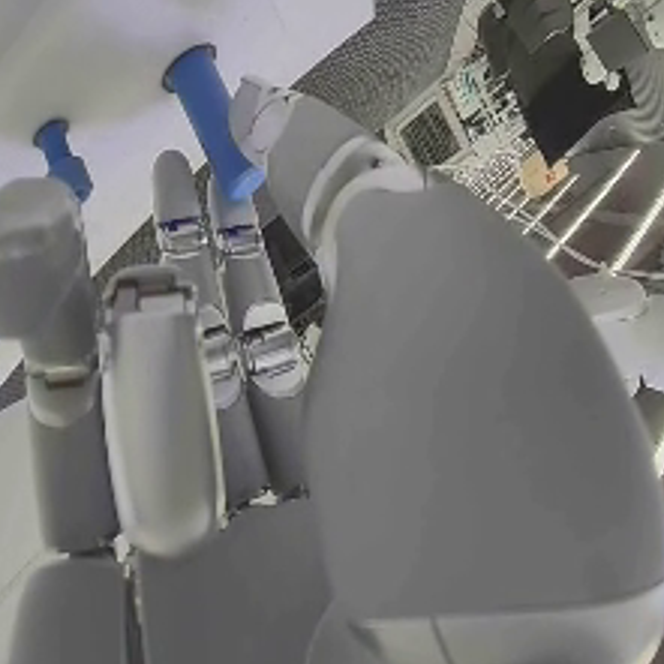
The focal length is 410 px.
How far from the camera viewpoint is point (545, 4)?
127.5 cm

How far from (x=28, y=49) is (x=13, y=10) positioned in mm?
13

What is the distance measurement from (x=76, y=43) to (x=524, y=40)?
1858mm

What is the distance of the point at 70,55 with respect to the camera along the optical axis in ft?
0.267

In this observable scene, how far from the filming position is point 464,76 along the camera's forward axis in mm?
2717

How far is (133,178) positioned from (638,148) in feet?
13.771

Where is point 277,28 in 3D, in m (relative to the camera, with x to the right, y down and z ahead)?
(-0.022, -0.094, 0.138)

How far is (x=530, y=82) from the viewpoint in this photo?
2.279 m

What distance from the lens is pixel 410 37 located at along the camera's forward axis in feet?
0.898

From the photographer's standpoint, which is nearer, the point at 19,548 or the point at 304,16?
the point at 304,16

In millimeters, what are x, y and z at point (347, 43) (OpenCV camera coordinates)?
(8, -137, 214)

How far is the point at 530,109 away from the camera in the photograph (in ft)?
7.851

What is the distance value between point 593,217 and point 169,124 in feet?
12.726

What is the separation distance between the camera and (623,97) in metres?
2.420

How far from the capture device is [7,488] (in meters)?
0.789

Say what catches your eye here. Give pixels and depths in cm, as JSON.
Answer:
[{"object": "blue peg", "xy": [205, 121], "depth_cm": 11.7}]
